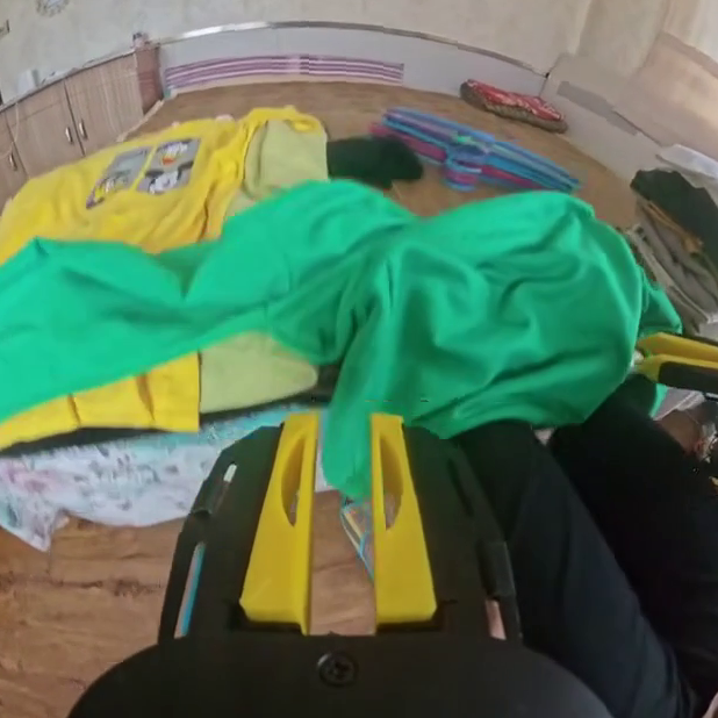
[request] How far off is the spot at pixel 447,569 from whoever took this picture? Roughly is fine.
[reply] 61 millimeters
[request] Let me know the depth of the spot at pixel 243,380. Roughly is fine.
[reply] 232 millimeters
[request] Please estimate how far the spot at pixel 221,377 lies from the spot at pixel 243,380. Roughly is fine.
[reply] 18 millimeters
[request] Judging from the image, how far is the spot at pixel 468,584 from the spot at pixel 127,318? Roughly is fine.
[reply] 248 millimeters
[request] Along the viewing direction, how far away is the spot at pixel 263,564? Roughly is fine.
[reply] 61 millimeters
